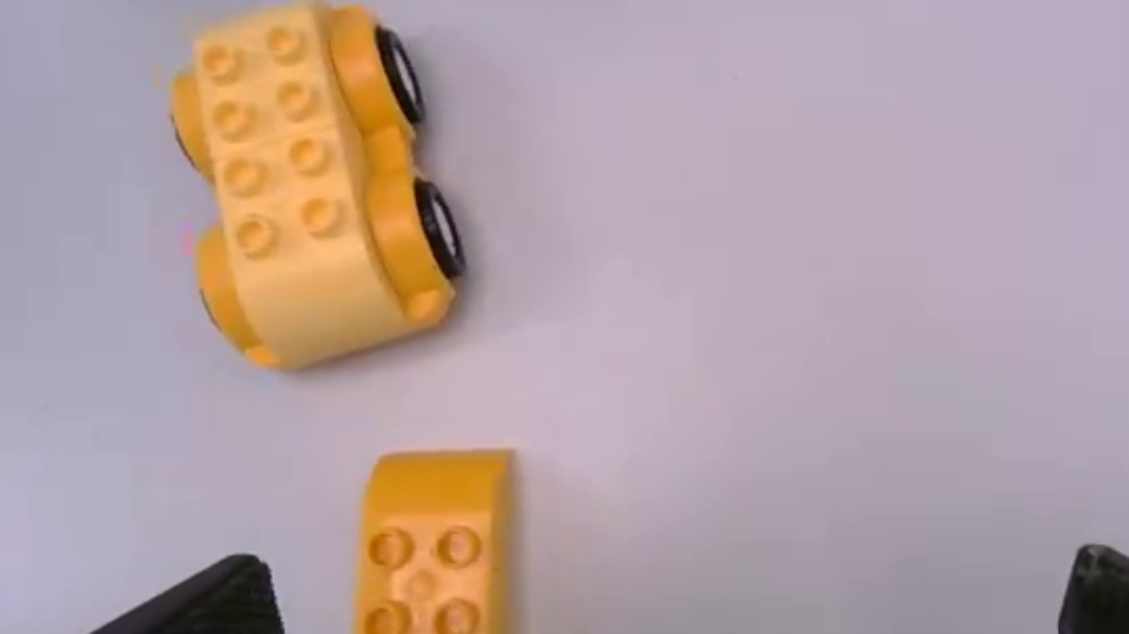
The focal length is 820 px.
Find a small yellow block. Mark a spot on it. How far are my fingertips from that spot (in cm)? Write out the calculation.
Where the fingertips would meet: at (667, 597), depth ≈ 9.5 cm
Small yellow block: at (431, 605), depth ≈ 18.1 cm
Forward = object depth − fingertip depth = 18.1 − 9.5 = 8.6 cm
Right of the fingertips ≈ -5.2 cm
Down from the fingertips ≈ 3.4 cm
Straight-line distance = √(forward² + right² + down²) = √(8.6² + (-5.2)² + 3.4²) = 10.6 cm
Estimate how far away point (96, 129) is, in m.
0.244
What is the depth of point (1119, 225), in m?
0.221
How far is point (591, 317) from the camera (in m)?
0.221
